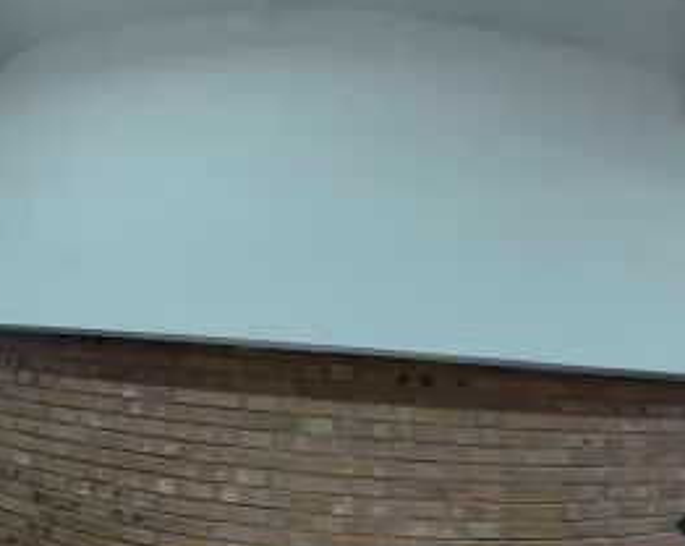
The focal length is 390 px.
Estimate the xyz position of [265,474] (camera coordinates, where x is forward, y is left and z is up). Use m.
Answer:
(1.066, 0.241, -0.591)

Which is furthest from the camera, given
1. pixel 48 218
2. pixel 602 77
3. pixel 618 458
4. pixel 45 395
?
pixel 602 77

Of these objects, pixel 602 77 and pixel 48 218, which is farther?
pixel 602 77

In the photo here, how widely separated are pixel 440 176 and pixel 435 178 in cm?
2.3

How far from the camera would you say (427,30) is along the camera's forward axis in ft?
5.787

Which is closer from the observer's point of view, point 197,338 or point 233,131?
point 197,338

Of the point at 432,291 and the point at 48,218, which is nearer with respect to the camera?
the point at 432,291

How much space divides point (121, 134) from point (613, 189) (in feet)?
6.361

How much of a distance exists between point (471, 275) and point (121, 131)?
147.9 cm

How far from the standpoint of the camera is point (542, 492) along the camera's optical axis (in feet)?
3.245

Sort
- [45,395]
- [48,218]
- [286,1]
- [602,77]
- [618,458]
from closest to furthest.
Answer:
[618,458]
[45,395]
[48,218]
[602,77]
[286,1]

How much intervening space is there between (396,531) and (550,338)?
0.745m

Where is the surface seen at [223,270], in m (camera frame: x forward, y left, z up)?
(1.222, 0.368, 0.014)

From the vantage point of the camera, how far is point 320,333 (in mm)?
1116

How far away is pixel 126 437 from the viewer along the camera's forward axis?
113.5 centimetres

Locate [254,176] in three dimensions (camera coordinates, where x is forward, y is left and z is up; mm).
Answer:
(1385, 302, 339)

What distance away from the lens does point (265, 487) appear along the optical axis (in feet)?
3.437

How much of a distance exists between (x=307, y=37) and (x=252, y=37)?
0.256m

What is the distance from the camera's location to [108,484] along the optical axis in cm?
106.4

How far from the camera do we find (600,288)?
1150mm

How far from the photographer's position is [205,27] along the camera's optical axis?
1854 mm

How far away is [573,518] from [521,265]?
2.729 ft

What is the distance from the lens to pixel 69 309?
1196mm
